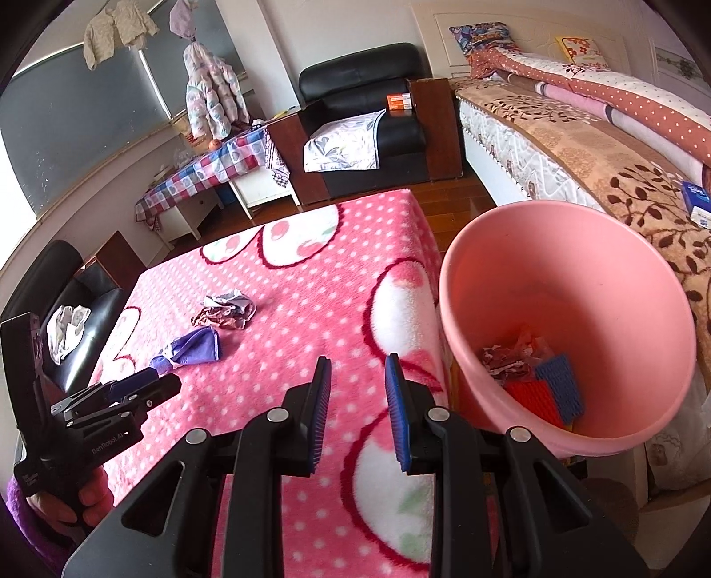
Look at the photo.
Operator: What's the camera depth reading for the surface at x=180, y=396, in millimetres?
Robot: 218 millimetres
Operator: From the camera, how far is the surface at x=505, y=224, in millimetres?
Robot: 220 millimetres
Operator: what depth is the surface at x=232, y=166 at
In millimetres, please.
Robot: 1332 millimetres
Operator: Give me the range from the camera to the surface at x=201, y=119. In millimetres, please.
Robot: 1253 millimetres
